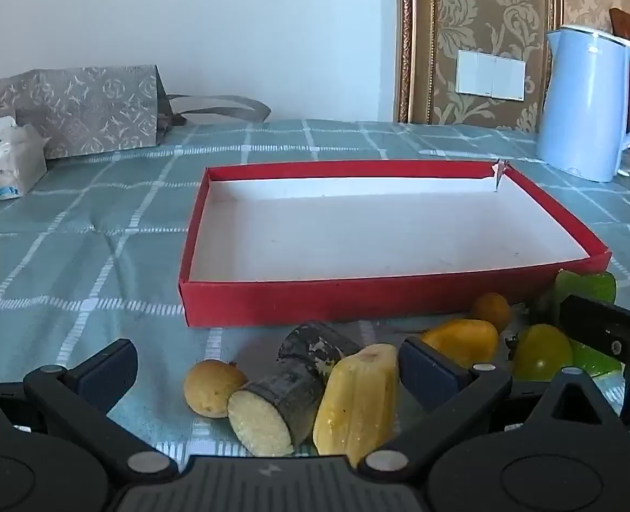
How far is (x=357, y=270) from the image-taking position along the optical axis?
28.9 cm

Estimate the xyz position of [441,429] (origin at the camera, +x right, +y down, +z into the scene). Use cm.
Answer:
(2.5, 3.4, 7.2)

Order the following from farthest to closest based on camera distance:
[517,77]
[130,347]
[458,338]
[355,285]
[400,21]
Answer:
1. [517,77]
2. [400,21]
3. [355,285]
4. [458,338]
5. [130,347]

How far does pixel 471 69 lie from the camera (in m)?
0.726

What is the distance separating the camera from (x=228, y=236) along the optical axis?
0.320 m

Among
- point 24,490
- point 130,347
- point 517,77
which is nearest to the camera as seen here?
point 24,490

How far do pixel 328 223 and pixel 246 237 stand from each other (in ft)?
0.234

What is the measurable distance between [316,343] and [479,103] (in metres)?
0.766

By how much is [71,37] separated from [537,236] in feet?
2.946

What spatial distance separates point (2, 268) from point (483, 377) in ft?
1.142

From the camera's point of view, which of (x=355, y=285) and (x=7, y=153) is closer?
(x=355, y=285)

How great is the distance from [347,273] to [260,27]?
653 mm

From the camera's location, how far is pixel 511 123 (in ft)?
2.618

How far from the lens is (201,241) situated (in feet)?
1.023

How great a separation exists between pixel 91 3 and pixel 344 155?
2.097 feet

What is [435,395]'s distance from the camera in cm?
11.0

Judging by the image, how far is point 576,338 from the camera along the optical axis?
0.141m

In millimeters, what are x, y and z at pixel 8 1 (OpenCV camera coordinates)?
(-658, -569, 567)

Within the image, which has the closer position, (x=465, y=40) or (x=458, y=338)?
(x=458, y=338)

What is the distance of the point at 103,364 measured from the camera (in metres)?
0.105

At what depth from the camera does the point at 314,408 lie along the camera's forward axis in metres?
0.158

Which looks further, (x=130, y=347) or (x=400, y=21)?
(x=400, y=21)

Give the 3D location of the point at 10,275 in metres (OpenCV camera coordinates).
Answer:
(-0.244, 0.018, 0.259)
